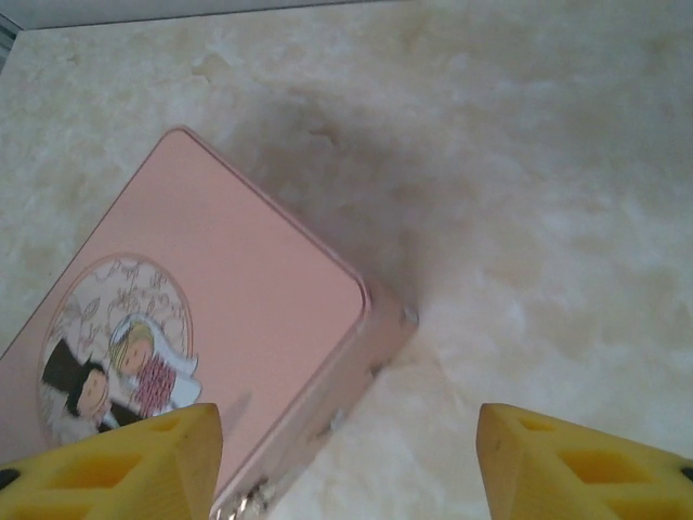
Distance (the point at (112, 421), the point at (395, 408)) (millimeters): 154
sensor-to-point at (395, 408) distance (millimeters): 250
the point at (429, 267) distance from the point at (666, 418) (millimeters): 138
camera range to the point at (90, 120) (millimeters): 443
